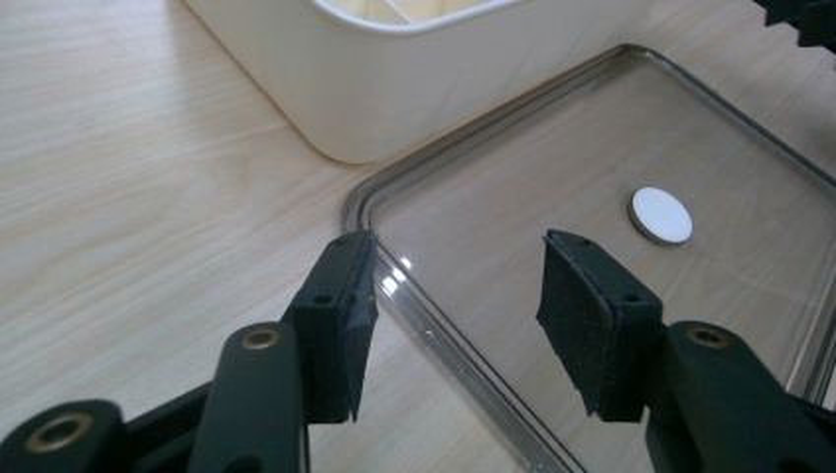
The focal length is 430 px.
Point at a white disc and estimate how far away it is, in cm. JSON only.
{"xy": [659, 217], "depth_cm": 22.8}
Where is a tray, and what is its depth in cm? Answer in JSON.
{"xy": [622, 129], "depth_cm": 27.5}
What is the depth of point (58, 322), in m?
0.141
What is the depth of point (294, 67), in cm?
17.1
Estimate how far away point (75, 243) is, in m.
0.155
